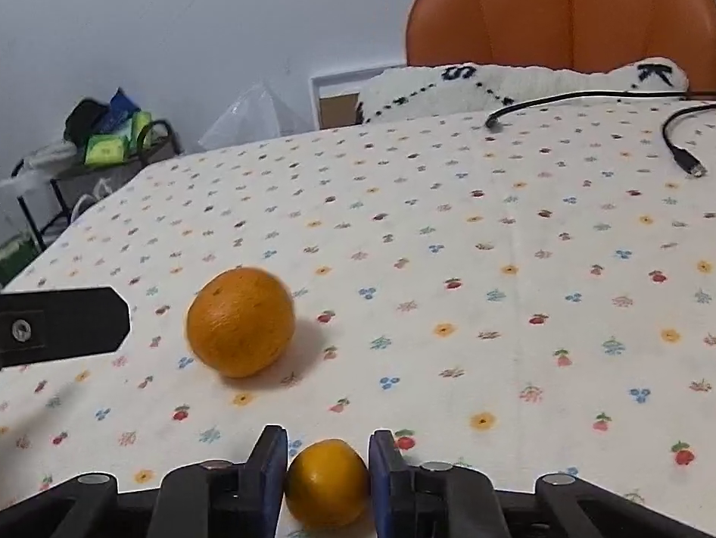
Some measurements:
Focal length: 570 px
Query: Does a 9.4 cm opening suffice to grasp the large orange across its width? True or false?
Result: True
